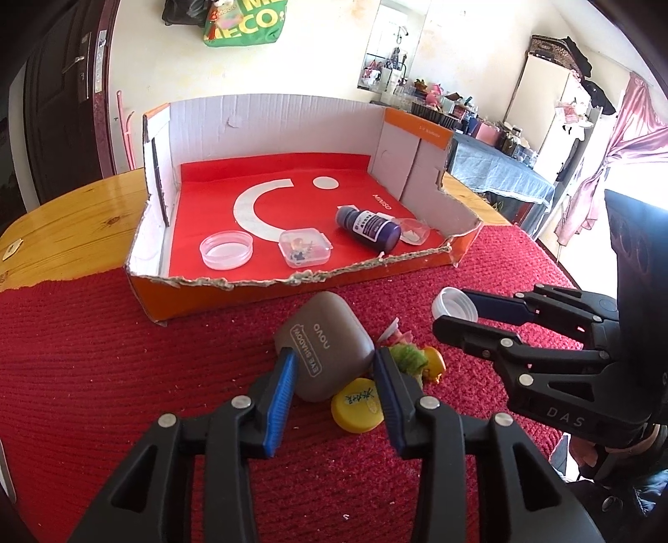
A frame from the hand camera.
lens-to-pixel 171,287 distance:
4.5 inches
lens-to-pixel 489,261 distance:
10.3 inches
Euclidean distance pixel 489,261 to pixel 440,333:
7.3 inches
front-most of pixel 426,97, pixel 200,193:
Pixel 200,193
